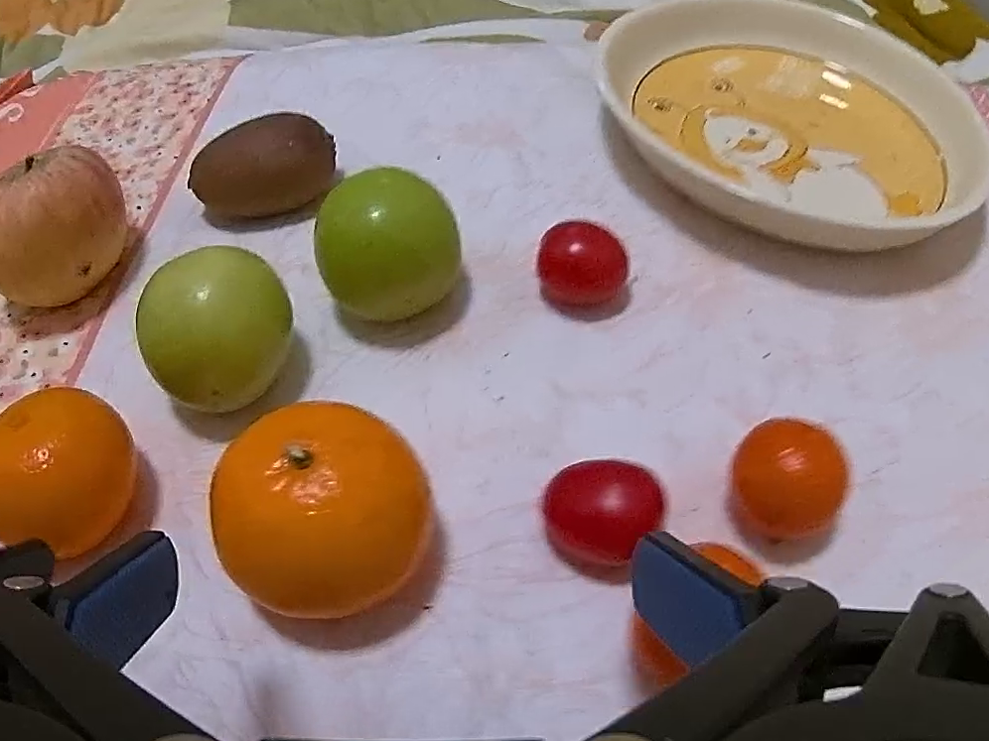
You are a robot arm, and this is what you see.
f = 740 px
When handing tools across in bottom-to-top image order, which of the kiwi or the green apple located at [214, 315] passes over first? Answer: The green apple.
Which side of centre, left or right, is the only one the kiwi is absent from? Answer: Right.
